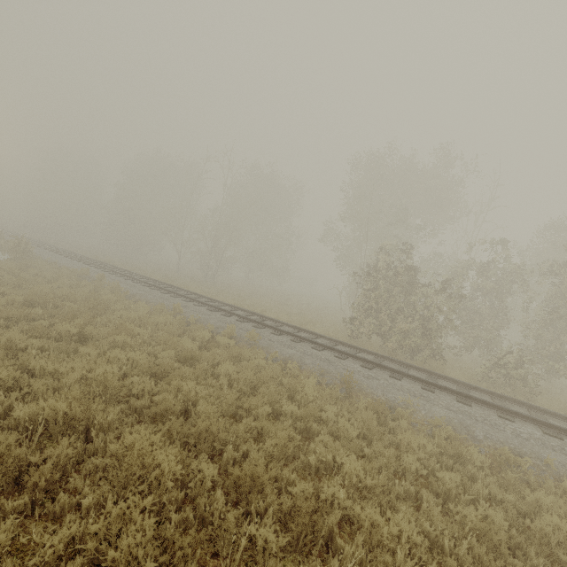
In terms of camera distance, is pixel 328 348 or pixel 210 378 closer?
pixel 210 378

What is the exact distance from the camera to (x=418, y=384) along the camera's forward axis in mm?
9422

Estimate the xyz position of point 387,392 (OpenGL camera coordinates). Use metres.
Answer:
(3.12, -3.26, -8.51)

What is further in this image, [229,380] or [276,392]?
[229,380]

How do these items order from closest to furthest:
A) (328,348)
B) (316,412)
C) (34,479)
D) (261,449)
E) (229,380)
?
(34,479) → (261,449) → (316,412) → (229,380) → (328,348)

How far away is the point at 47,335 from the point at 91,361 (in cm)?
283

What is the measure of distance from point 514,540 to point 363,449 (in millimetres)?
2496

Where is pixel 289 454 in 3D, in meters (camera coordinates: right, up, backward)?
(0.10, -2.94, -4.89)

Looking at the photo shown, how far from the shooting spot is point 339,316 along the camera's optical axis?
79.5 ft

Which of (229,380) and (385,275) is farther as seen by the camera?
(385,275)

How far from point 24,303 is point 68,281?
16.1 ft

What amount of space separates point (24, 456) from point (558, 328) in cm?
1816

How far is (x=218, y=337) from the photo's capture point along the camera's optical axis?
10500 mm

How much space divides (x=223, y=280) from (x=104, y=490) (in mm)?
33777

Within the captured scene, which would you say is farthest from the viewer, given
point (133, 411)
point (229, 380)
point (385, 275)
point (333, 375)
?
point (385, 275)

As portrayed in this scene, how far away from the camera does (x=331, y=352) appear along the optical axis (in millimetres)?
11148

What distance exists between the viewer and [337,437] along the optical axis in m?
6.32

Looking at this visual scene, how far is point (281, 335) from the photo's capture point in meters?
12.1

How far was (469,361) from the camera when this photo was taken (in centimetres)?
1673

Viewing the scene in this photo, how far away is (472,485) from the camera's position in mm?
5582

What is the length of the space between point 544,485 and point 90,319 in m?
12.6
